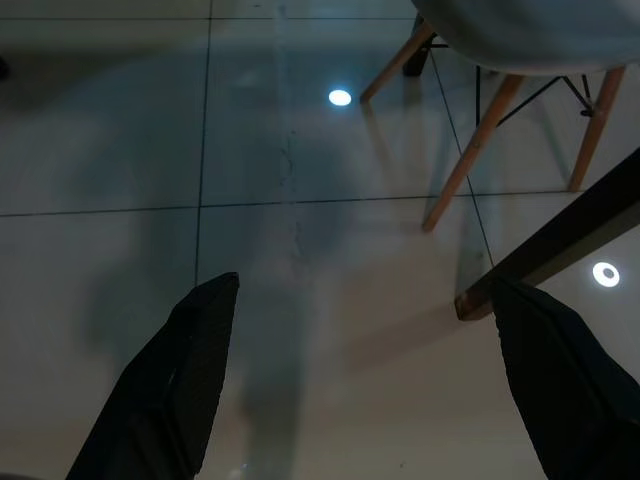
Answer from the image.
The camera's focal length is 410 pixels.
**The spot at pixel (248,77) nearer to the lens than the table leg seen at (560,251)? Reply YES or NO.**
NO

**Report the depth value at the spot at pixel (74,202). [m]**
0.840 m

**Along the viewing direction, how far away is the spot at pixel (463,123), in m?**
0.957 m

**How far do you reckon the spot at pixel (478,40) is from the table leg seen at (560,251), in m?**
0.279 m

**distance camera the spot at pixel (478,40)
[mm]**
507 mm

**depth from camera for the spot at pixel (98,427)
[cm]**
6.8 cm

